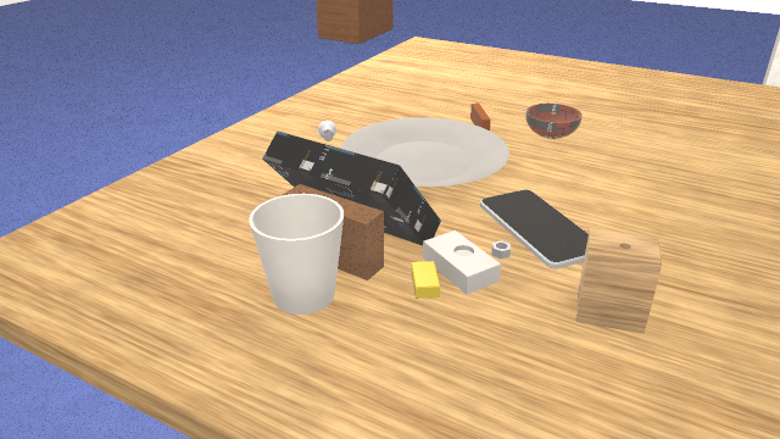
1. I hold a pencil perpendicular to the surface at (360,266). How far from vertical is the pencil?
90 degrees
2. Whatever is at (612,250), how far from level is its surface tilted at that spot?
1 degree
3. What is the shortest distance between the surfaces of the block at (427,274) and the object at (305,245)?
8 cm
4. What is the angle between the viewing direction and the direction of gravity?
60 degrees
